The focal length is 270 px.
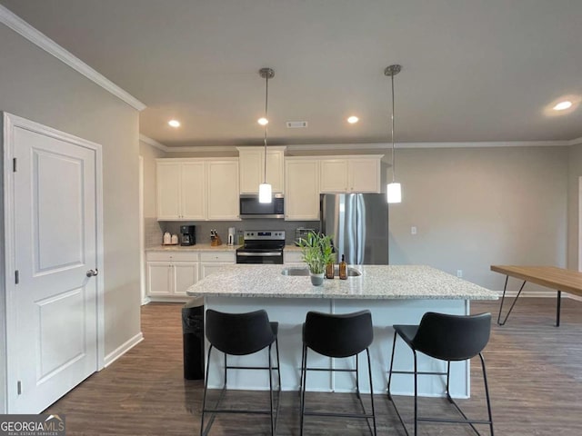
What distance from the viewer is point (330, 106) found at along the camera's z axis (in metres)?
2.94

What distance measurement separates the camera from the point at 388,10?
1573 millimetres

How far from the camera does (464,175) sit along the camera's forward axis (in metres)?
4.40

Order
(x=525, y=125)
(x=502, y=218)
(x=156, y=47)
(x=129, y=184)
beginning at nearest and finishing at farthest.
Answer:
(x=156, y=47), (x=129, y=184), (x=525, y=125), (x=502, y=218)

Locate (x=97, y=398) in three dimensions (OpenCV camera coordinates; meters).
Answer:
(-1.46, 1.37, 2.03)

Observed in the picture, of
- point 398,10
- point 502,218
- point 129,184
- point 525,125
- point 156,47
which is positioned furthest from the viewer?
point 502,218

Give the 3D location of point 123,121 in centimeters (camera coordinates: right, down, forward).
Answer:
(-167, -96, 267)

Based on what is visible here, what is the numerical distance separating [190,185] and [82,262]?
7.69 feet

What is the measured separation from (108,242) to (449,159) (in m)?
4.85

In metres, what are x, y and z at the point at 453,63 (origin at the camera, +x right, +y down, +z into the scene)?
(1.27, -1.22, 2.11)

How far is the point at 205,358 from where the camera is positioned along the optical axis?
2141mm

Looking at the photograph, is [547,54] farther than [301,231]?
No

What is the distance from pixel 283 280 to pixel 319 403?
3.04ft

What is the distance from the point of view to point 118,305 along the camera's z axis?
2611 millimetres

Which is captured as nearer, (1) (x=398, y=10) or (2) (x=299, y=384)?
(1) (x=398, y=10)

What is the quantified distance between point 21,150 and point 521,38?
11.1 ft

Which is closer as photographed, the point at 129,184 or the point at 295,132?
the point at 129,184

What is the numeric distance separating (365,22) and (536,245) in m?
4.71

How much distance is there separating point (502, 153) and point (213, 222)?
4906 mm

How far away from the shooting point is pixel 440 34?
178cm

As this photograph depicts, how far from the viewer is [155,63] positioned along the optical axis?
2.11m

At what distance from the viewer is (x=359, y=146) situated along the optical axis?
4457 millimetres

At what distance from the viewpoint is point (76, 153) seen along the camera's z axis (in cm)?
213
